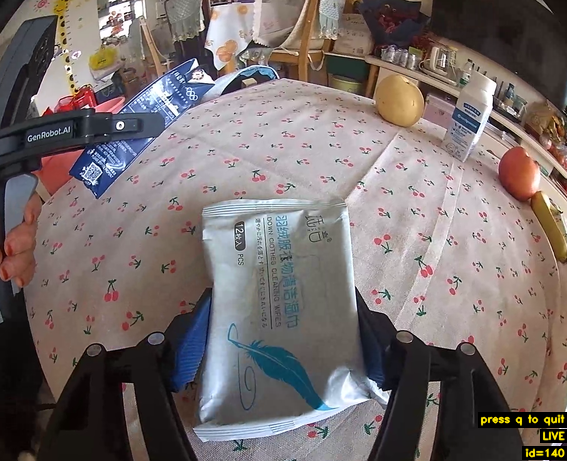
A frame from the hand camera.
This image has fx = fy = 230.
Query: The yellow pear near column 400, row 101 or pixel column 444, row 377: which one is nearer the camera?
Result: pixel column 444, row 377
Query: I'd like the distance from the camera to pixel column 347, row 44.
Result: 1116 millimetres
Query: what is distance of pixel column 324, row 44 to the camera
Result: 1188 millimetres
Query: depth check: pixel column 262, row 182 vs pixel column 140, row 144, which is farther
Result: pixel column 262, row 182
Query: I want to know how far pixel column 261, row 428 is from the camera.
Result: 71 millimetres
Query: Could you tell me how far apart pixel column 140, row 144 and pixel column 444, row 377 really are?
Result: 214 millimetres
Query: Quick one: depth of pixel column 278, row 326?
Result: 102 millimetres
